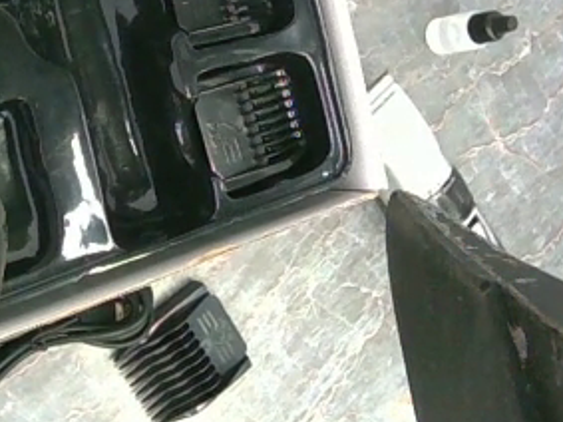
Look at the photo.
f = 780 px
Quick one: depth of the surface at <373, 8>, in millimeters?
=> 414 mm
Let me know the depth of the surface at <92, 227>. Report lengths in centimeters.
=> 28.5 cm
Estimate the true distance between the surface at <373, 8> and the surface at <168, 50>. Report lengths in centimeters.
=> 15.3 cm
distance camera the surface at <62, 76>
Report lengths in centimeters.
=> 27.6 cm
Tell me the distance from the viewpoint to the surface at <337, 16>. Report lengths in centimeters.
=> 33.1 cm
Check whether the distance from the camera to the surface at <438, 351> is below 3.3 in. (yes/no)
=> no
